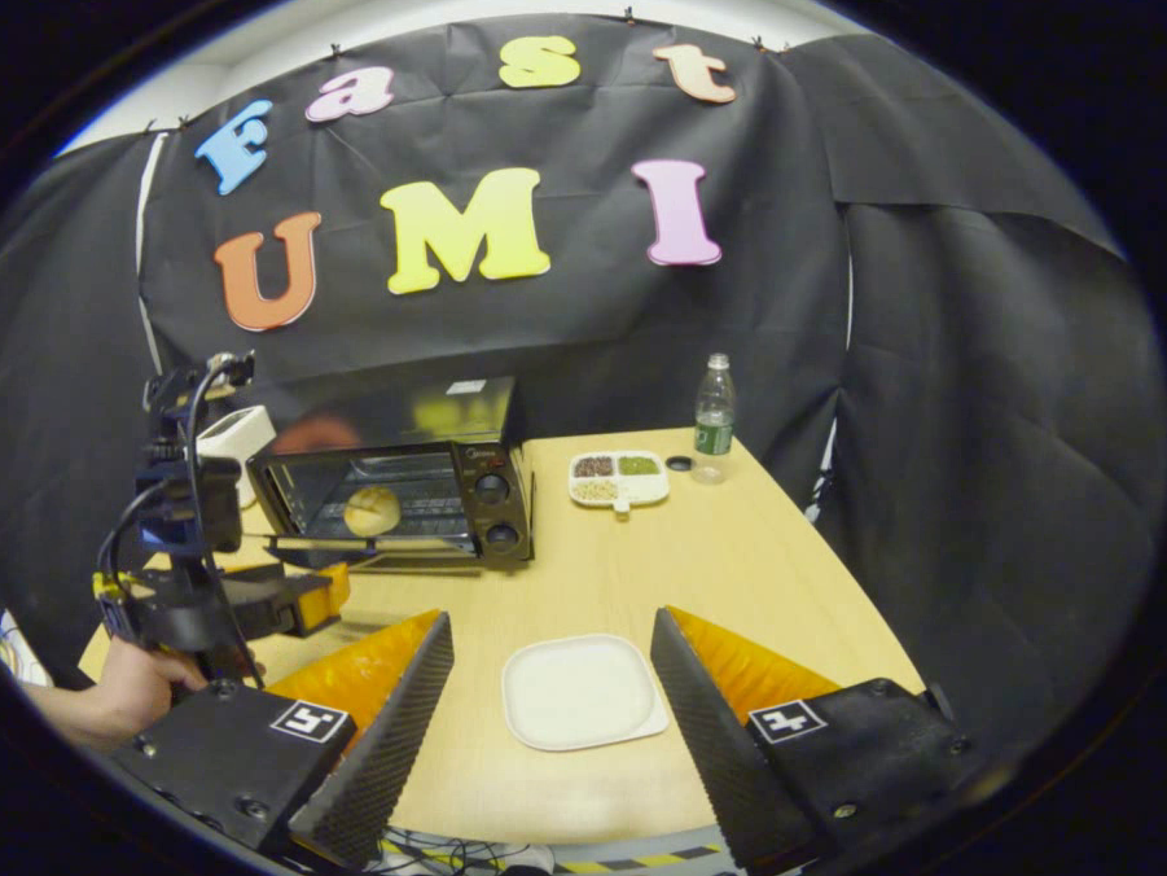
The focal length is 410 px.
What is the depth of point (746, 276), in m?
0.784
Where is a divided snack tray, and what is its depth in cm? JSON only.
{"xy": [601, 489], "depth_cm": 60.5}
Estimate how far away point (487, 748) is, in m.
0.275
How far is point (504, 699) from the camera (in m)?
0.318
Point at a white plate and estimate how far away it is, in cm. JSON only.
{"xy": [578, 686], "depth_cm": 33.3}
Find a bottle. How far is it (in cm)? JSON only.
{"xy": [716, 394], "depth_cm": 56.7}
